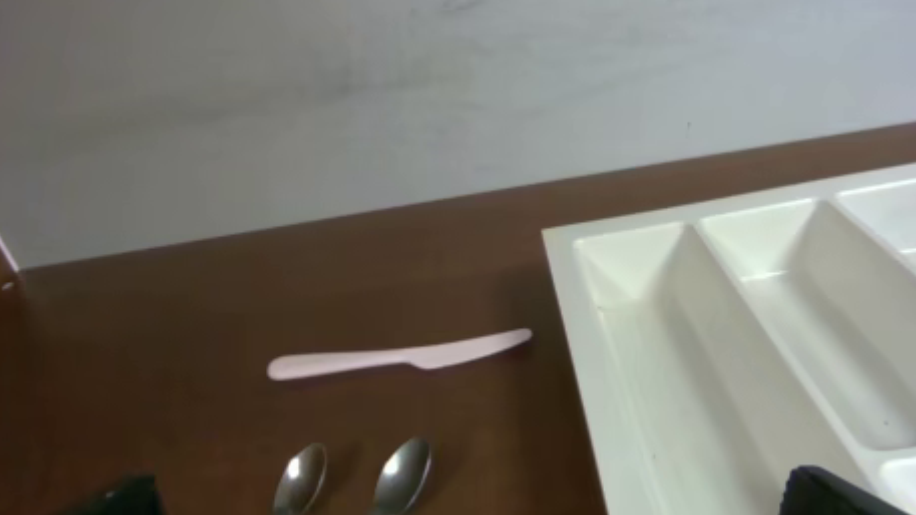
Q1. Passing an item from the spot of the pale plastic knife at pixel [441, 355] to the spot of the spoon at pixel [303, 473], which image direction does it move: right or left?
A1. Left

Q2. Suppose the pale plastic knife at pixel [441, 355] and the spoon at pixel [303, 473] swapped spots. In the image, which side of the pale plastic knife at pixel [441, 355] would the spoon at pixel [303, 473] then be on: right or left?
A2. Right

